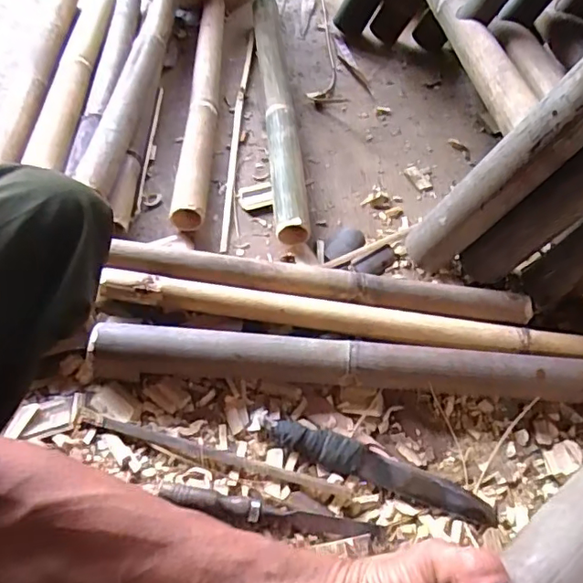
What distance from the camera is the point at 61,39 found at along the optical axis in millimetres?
1021

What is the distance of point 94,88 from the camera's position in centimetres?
91.0

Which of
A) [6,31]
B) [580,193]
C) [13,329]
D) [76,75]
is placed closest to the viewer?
[13,329]

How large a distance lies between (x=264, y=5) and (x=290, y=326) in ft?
2.418

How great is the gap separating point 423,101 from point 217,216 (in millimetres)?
482

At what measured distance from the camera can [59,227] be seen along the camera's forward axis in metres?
0.441

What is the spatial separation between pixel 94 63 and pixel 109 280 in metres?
0.494

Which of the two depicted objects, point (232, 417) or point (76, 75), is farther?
point (76, 75)

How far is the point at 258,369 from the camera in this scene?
64.9cm

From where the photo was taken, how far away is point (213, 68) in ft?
3.242

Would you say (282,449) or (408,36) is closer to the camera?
(282,449)

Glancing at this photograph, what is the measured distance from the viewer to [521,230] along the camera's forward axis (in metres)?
0.685

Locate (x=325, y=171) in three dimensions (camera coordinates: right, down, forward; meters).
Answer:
(0.060, -0.208, 0.904)

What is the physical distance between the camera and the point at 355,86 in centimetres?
100.8

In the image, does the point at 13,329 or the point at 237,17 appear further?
the point at 237,17

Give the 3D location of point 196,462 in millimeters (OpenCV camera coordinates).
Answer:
(-104, 188, 628)

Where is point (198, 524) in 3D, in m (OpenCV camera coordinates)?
(-0.054, 0.136, 0.338)

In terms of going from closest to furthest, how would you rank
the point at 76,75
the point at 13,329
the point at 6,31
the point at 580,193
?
the point at 13,329 → the point at 580,193 → the point at 76,75 → the point at 6,31

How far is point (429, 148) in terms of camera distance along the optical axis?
3.045 ft

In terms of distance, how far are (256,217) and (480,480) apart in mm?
476

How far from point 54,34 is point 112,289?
2.099 ft

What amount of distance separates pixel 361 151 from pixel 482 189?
1.080ft

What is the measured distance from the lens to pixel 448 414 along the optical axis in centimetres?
67.2
